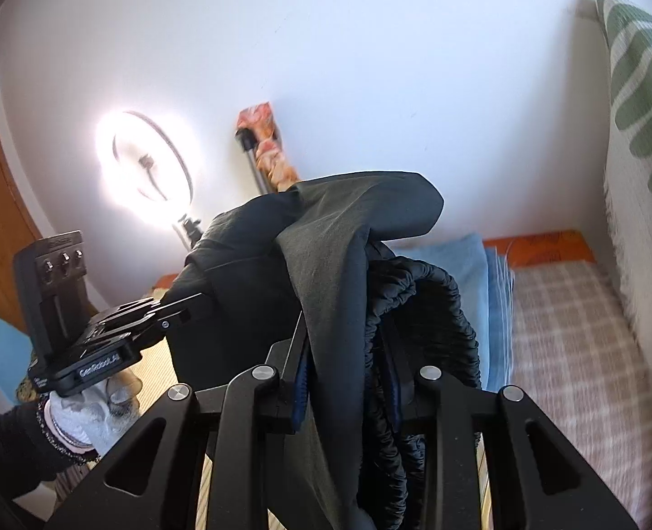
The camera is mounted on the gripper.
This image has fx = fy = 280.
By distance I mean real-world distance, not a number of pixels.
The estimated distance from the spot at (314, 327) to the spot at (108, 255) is 126.5 cm.
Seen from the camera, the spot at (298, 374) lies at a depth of 7.8 cm.
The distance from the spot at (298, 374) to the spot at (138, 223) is 84.4 cm.
